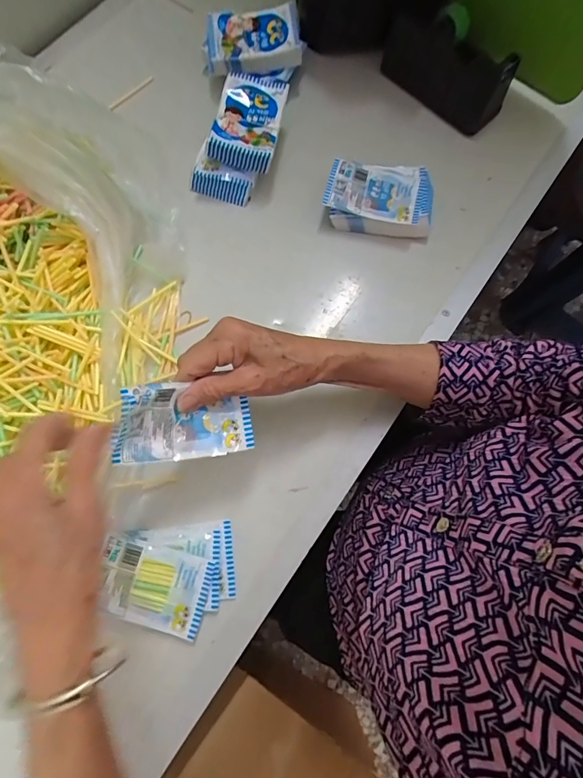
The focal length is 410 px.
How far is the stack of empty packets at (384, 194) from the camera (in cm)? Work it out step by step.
Edges: (324, 194), (432, 205)
Actual span ≈ 12.3 cm
Span in the image = sqrt((432 - 324)^2 + (205 - 194)^2) = 109 px
Distance from the camera = focal length * actual span / span in the image = 410 * 12.3 / 109 = 46.3 cm
